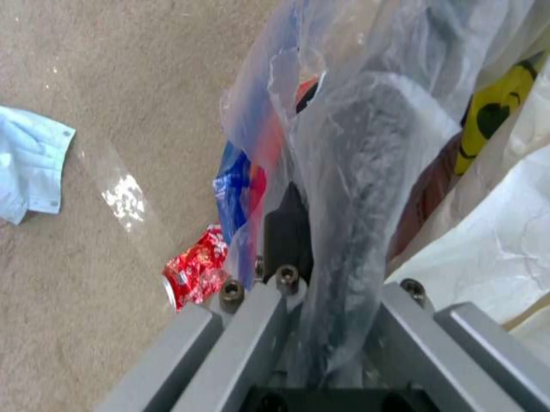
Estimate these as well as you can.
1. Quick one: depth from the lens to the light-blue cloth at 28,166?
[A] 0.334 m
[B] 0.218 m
A
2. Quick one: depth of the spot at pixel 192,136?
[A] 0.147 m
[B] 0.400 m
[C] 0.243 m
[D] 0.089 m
B
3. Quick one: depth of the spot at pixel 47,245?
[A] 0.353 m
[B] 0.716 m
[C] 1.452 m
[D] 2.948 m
A
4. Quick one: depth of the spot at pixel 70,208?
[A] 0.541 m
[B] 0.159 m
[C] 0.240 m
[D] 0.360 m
D
